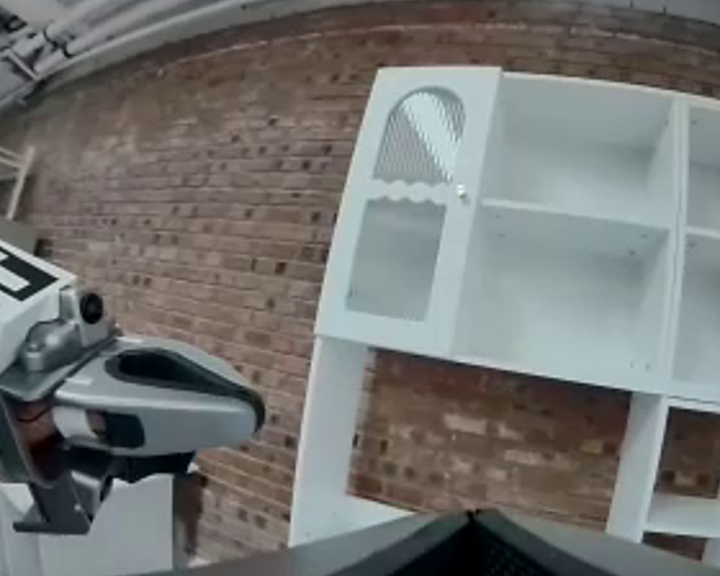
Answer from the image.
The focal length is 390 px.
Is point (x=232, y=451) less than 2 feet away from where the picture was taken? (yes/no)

no

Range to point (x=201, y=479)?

4.4 feet

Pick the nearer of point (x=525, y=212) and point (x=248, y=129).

point (x=525, y=212)

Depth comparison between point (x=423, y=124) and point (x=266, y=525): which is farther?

point (x=266, y=525)

